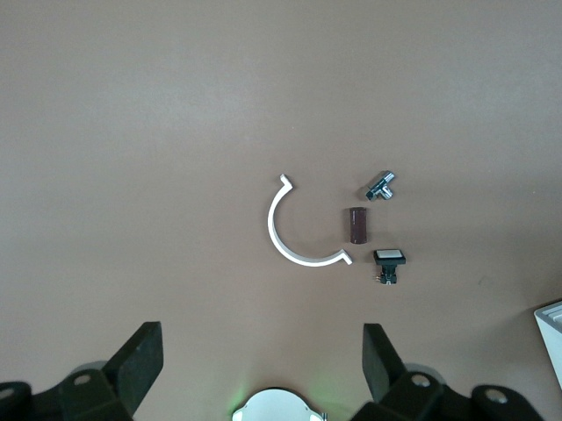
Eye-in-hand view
What's the distance from my viewpoint to the spot at (332, 128)? Use centimetres.

approximately 58.3 cm

What's the z-distance of the spot at (488, 279) from the camera? Use centimetres.

approximately 61.9 cm

Compute the depth of the spot at (426, 274) in camera coordinates. Use centimetres.

approximately 62.6 cm

Can you estimate how far the spot at (332, 128) is from the spot at (488, 279)? Use centimetres.

approximately 39.7 cm

Work out how far the spot at (223, 189) is from the camera's viewpoint. Use centimetres.

approximately 62.2 cm

What's the camera's distance to the spot at (387, 189)? Use centimetres.

approximately 58.2 cm

